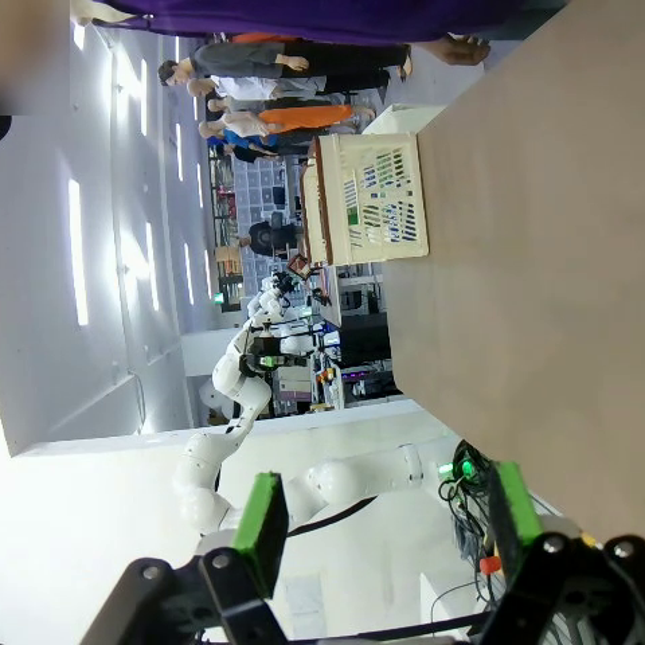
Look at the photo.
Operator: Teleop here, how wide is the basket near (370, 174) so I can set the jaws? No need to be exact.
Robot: 18 centimeters
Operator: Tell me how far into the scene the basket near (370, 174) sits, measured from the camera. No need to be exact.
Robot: 85 centimeters
